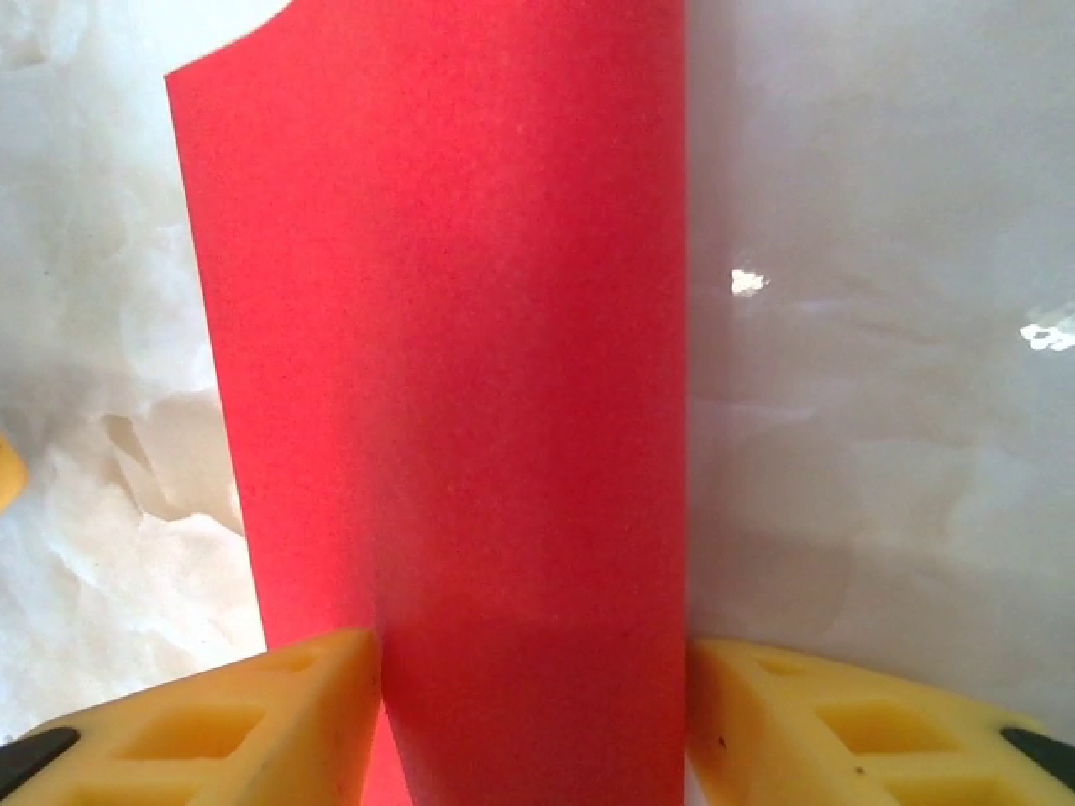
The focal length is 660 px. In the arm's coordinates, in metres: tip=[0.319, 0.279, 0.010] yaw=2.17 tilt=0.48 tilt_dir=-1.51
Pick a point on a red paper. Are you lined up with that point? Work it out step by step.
Red paper: pixel (434, 185)
Spot straight below the gripper: (542, 659)
Gap right in the image ≈ -0.009 m
Gap up in the image ≈ 0.063 m
Image right, in the arm's axes = (cos(yaw), sin(yaw)) = (cos(2.17), sin(2.17)) = (-0.564, 0.826)
Image up, in the arm's axes = (-sin(yaw), cos(yaw)) = (-0.826, -0.564)
Move = gap right × image right + gap up × image up = -0.009 × (-0.564, 0.826) + 0.063 × (-0.826, -0.564) = (-0.047, -0.043) m
Target = tip + move = (0.319, 0.279) + (-0.047, -0.043) = (0.272, 0.236) m
Distance to move = √((-0.047)² + (-0.043)²) = 0.064 m
Lined up (within 0.02 m)? 0.064 ≥ 0.02, so no
